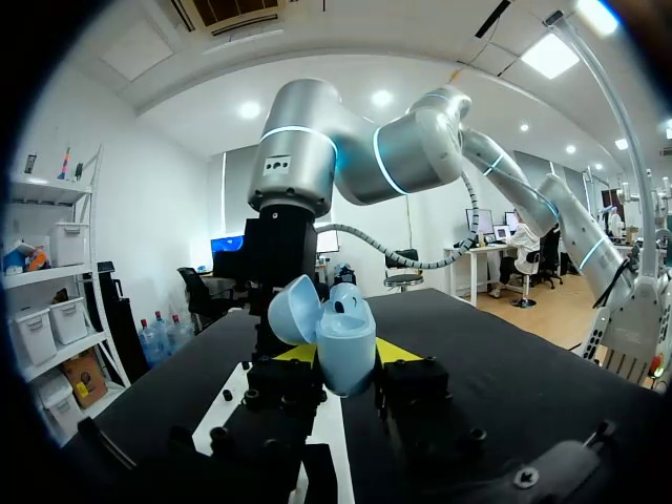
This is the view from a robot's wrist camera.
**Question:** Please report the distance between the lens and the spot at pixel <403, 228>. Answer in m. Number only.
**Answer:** 2.85

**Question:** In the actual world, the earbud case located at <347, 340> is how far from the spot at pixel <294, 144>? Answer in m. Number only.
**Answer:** 0.20

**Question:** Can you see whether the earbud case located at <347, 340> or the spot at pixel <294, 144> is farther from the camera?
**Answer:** spot at pixel <294, 144>

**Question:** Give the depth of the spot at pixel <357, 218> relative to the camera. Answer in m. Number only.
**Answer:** 2.85

